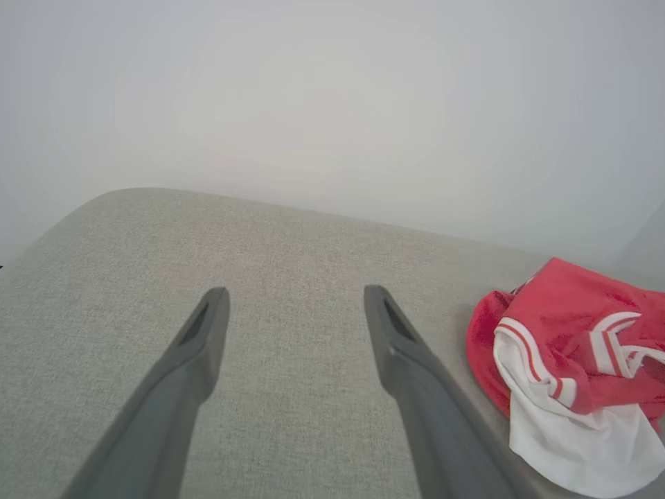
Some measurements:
Input: Depth to point column 642, row 324, please. Measure in centimeters.
Output: 27.4cm
Input: Which of these is closer to the viewer: point column 619, row 294 or point column 279, row 427?
Output: Point column 279, row 427
Input: Judging from the image, how far is point column 619, row 294 from point column 642, row 324? Measure in centimeters.
Output: 2.6cm
Input: Let me know whether point column 609, row 373 is farther from the camera than 44cm.
Output: No
Input: Check whether the distance from the camera to point column 40, row 19 exceeds 29cm.
Output: Yes
Input: depth from camera for point column 475, row 77
Measure in centimeters.
Output: 52.5cm
Input: What distance is point column 565, row 143 from the camera at? Measure in centimeters.
Output: 60.5cm
